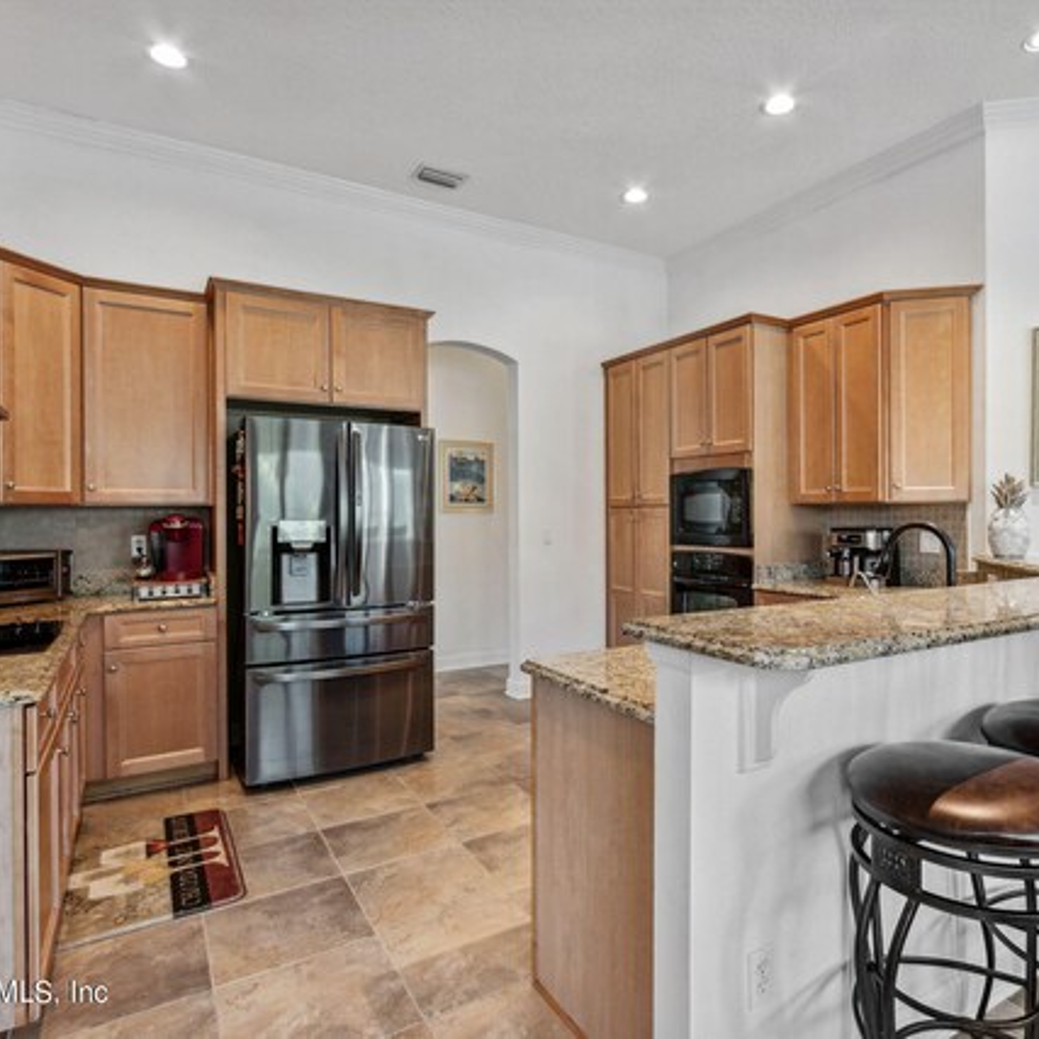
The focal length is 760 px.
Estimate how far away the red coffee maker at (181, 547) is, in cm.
372.5
